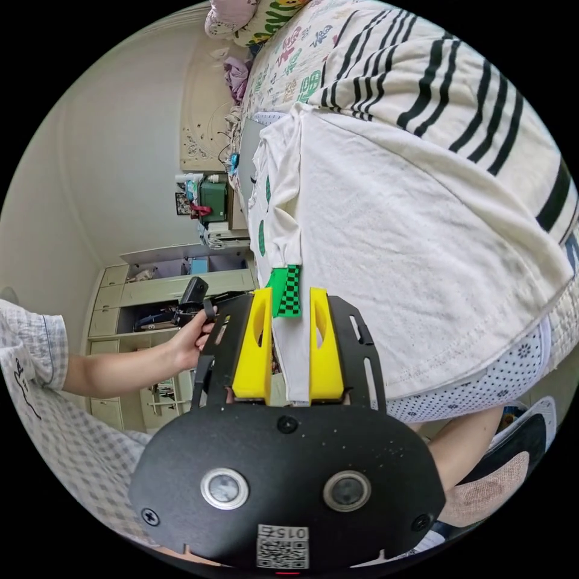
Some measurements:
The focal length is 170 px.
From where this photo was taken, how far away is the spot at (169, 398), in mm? Looks like 1833 millimeters.
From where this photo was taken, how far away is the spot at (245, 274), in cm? I'd say 266.7 centimeters.
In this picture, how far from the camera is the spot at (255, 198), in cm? Maybe 60.0 centimeters.
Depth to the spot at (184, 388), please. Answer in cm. Estimated at 198.5 centimeters.
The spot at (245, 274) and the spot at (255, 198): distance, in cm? I get 214.7 centimeters.
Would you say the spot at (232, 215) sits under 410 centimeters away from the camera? yes
